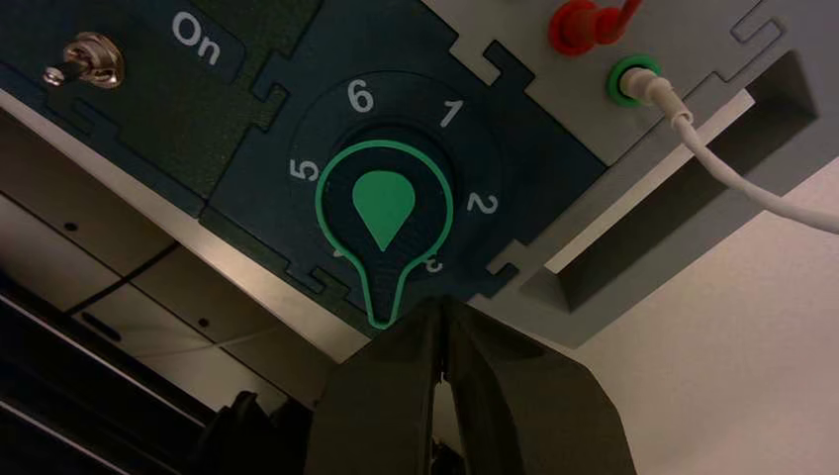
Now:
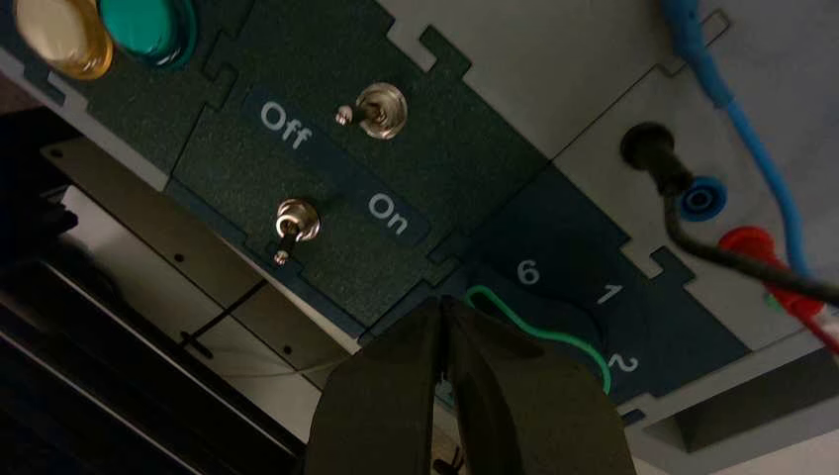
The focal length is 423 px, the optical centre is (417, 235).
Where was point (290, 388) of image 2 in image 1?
[207, 362]
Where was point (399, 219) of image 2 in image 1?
[209, 44]
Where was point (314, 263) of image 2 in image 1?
[127, 119]
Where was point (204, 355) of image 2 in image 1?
[111, 337]
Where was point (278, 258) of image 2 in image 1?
[50, 77]
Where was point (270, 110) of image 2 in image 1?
out of view
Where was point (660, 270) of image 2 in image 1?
[497, 73]
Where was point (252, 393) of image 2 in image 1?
[167, 373]
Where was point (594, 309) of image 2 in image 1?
[439, 136]
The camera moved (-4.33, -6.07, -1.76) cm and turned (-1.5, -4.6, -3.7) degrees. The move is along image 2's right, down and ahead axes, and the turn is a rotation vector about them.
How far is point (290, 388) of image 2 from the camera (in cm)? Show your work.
Match in image 1: (207, 362)
Lens distortion: small
Without the rotation = (207, 362) rotated by (1.5, 4.6, 3.7) degrees = (242, 334)
Shift in y = 334 − 388 = -54 px
Pixels from centre = 334 − 235 = 99 px
Depth = (focal length × move down − pixels from centre × move ahead) ÷ shift = (423 × (-6.07) − 99 × (-1.76)) ÷ (-54) = (-2567.61 − (-174.24)) ÷ (-54) = -2393.37 ÷ (-54) = 44.3 cm
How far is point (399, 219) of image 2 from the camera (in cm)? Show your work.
Match in image 1: (209, 44)
Lens distortion: small
Without the rotation = (209, 44) rotated by (1.5, 4.6, 3.7) degrees = (260, 26)
Shift in y = 26 − 219 = -193 px
Pixels from centre = 26 − 235 = -209 px
Depth = (focal length × move down − pixels from centre × move ahead) ÷ shift = (423 × (-6.07) − (-209) × (-1.76)) ÷ (-193) = (-2567.61 − 367.84) ÷ (-193) = -2935.45 ÷ (-193) = 15.2 cm
